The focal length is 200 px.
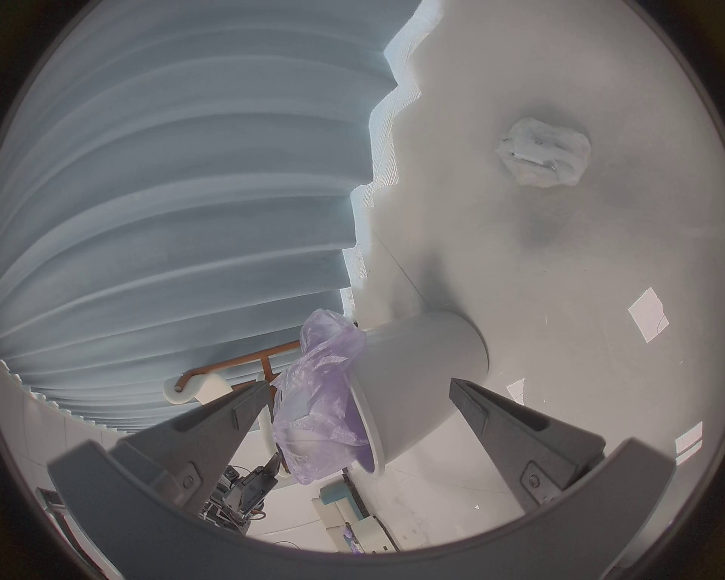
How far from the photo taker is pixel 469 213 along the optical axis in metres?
0.273

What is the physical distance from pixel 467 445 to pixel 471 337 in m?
0.289

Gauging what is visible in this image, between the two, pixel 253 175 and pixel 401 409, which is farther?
pixel 253 175

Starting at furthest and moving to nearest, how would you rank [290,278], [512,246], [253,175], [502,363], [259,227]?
[290,278], [259,227], [253,175], [502,363], [512,246]

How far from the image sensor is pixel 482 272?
0.901 ft

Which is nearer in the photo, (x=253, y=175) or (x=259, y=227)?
(x=253, y=175)

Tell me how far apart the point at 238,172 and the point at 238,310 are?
20.41 inches

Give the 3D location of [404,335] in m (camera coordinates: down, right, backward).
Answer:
(0.062, 0.059, -0.260)

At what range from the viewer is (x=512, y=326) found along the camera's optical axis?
0.241 metres

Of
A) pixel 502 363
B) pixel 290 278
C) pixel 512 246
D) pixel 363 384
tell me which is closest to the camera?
pixel 363 384

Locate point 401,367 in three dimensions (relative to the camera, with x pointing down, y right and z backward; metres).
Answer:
(0.090, 0.046, -0.217)

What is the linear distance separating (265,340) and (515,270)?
904 mm

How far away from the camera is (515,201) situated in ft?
0.663

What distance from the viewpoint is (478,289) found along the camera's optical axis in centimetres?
28.7

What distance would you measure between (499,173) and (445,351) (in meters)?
0.259

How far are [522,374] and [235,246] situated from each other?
634mm

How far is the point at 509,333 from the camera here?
0.810 feet

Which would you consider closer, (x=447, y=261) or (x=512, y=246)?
(x=512, y=246)

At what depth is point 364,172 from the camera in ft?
1.341

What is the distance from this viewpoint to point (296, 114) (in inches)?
12.32

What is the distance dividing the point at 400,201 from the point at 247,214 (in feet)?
1.224

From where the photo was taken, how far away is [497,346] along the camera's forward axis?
10.58 inches

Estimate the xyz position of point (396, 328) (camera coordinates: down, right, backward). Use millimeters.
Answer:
(55, 51, -283)
